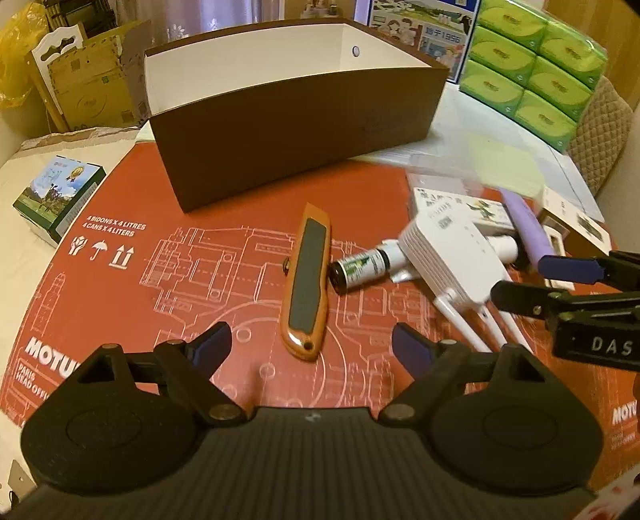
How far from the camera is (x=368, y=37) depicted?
1.241ft

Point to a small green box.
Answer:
[58, 197]

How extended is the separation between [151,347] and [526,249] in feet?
1.166

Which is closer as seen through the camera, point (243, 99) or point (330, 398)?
point (330, 398)

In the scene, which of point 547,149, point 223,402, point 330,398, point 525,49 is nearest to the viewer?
point 223,402

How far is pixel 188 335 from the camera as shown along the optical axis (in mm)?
214

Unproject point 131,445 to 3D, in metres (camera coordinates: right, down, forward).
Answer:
(-0.036, 0.039, 0.042)

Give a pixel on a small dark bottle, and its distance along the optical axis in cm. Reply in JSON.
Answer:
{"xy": [361, 271], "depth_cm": 23.2}

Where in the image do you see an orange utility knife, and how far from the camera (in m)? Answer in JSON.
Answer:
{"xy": [305, 280], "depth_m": 0.229}

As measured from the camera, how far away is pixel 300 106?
0.250 meters

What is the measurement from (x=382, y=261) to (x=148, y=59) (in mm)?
412

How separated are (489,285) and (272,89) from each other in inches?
9.38

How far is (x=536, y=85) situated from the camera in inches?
14.89

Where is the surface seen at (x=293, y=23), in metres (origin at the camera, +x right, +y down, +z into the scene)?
(-0.031, -0.369, 0.374)

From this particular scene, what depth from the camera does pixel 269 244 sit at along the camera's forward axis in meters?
0.270

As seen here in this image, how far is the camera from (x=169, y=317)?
221 millimetres

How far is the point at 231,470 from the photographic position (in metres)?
0.042

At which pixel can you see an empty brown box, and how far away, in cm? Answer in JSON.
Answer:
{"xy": [297, 116], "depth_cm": 25.8}

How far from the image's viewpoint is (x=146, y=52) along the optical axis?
301 mm

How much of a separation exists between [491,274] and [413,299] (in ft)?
0.233

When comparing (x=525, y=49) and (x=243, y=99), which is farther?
(x=525, y=49)
